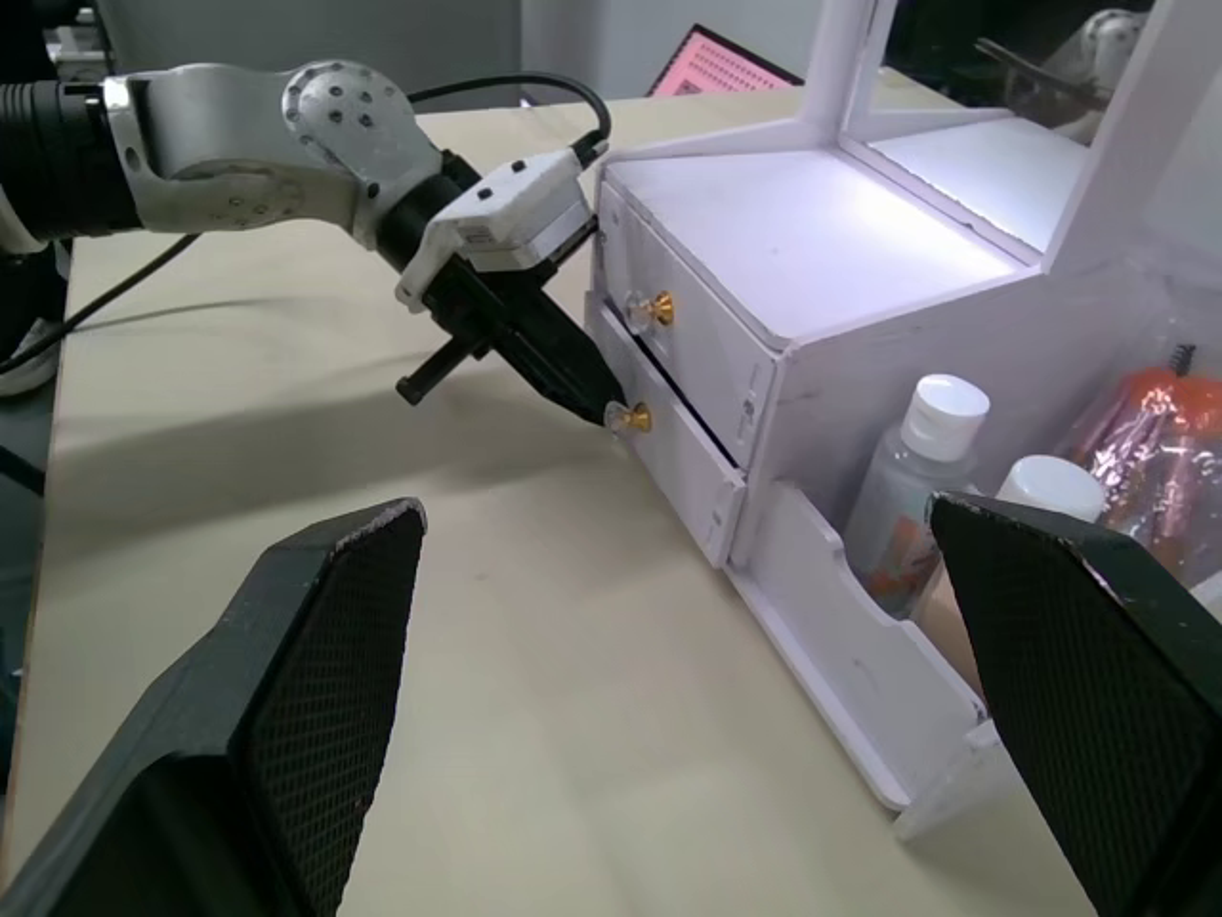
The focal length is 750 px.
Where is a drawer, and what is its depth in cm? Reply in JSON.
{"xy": [701, 486], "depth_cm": 30.0}
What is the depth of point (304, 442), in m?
0.35
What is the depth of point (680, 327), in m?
0.29
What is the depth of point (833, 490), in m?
0.29
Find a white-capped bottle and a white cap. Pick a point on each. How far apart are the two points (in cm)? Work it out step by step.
White-capped bottle: pixel (923, 457), depth ~ 24.4 cm
White cap: pixel (948, 409), depth ~ 23.4 cm
Offset across the image ~ 1.5 cm
Depth offset = 24.4 - 23.4 = 1.0 cm
Total distance = sqrt(offset across the image**2 + depth offset**2) = sqrt(1.5**2 + 1.0**2) = 1.8 cm
